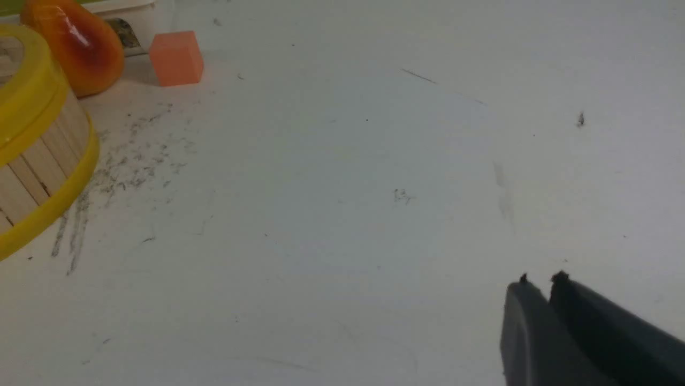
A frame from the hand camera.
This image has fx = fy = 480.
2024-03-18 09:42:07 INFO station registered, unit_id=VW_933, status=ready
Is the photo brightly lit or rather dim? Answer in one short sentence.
The photo is rather dim.
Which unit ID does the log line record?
VW_933
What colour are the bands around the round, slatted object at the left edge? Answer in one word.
Yellow
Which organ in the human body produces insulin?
The pancreas
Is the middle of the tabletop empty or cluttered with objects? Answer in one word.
Empty
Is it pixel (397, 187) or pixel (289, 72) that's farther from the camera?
pixel (289, 72)
